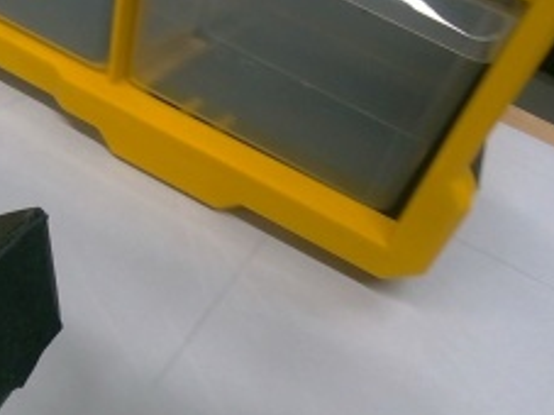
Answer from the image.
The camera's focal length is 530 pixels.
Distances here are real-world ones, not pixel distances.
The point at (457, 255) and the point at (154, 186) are 0.130 metres apart.
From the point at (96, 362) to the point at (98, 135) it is 0.105 metres.
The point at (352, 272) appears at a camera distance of 0.202 metres.
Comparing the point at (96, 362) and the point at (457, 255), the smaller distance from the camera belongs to the point at (96, 362).
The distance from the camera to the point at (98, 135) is 0.218 metres.
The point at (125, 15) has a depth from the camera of 0.187 metres.
